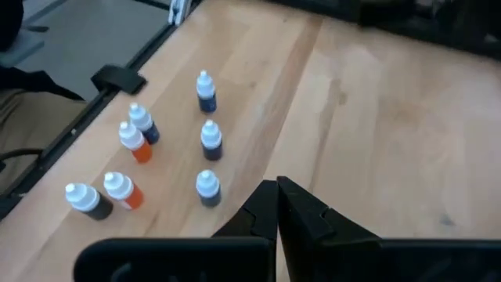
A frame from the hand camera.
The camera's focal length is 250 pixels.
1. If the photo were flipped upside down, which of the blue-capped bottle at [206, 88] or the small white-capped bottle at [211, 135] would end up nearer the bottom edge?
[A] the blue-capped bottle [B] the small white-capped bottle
[A]
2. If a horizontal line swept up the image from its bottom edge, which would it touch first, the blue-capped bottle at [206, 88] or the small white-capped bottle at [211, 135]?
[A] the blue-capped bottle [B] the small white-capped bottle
[B]
